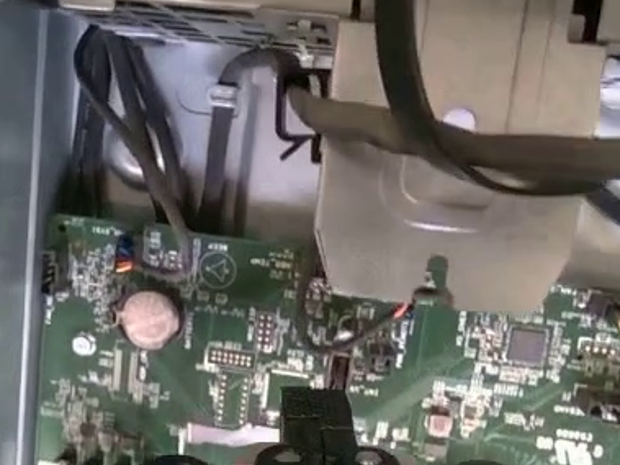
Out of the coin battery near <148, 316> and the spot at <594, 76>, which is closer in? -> The spot at <594, 76> is nearer.
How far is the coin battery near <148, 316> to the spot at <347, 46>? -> About 126 millimeters, straight-line.
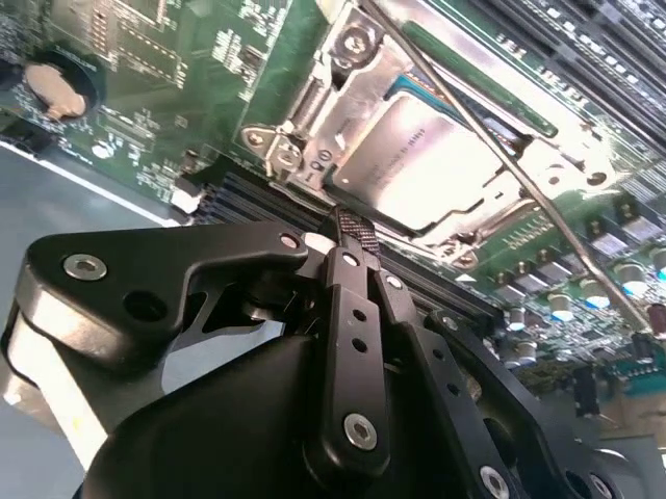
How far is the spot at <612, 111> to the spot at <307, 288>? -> About 93 millimeters, straight-line.
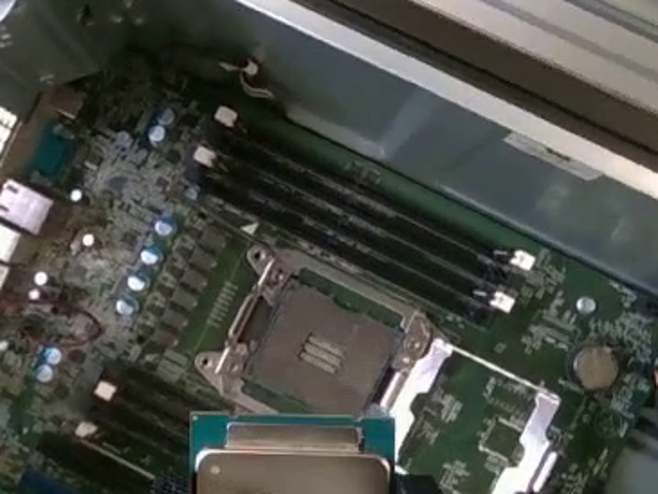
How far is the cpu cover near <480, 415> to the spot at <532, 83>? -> About 189 millimeters, straight-line.
